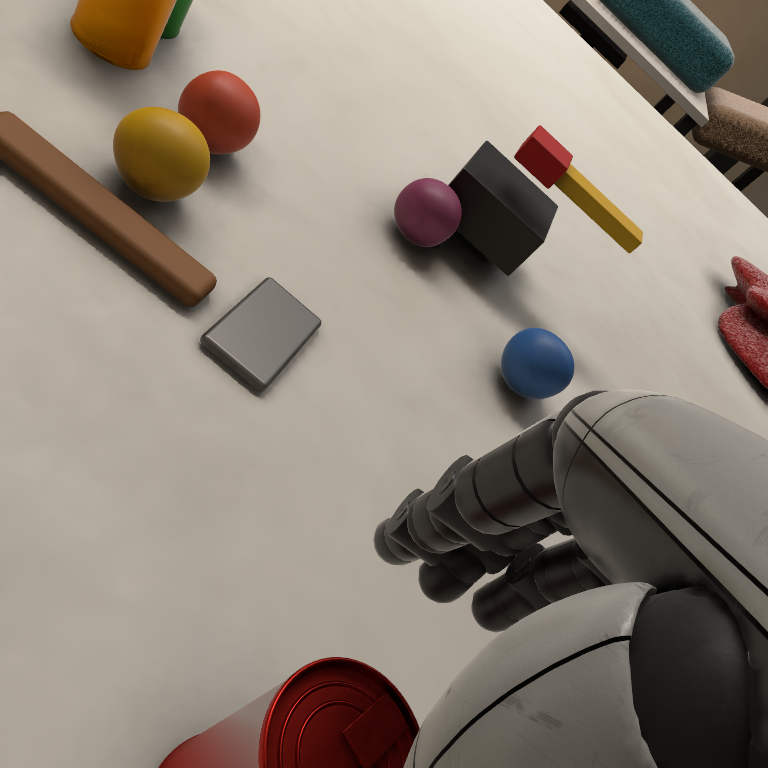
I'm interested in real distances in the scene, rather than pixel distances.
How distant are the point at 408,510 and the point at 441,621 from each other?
187mm

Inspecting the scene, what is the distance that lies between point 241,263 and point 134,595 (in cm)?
24.9

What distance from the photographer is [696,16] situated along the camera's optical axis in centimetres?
311.6

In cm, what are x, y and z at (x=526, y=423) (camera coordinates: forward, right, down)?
(58.5, 11.8, 3.3)

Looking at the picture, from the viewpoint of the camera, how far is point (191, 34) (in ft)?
2.06

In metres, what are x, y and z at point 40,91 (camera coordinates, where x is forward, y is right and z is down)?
(0.469, -0.228, -0.194)

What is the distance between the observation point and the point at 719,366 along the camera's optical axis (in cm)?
94.6

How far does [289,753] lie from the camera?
0.22m

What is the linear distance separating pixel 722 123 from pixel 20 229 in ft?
11.70

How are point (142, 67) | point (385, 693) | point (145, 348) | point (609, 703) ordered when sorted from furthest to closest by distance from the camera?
point (142, 67)
point (145, 348)
point (385, 693)
point (609, 703)

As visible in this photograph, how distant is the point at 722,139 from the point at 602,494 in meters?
3.73

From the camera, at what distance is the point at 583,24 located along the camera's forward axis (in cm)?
380.3

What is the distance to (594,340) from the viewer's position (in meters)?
0.76

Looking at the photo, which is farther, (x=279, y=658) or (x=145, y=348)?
(x=145, y=348)

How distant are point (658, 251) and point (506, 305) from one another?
0.52 meters

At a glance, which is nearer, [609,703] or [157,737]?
[609,703]

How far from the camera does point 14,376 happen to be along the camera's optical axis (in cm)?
34.1

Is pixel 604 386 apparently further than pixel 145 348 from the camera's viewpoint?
Yes

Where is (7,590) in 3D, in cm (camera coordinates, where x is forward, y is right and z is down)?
(28.6, -15.2, 8.3)

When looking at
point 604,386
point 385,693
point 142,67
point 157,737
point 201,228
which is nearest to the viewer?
point 385,693

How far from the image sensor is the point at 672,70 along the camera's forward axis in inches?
127.46

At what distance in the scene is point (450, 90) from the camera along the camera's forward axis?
0.95 meters

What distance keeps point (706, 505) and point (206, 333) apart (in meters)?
0.35
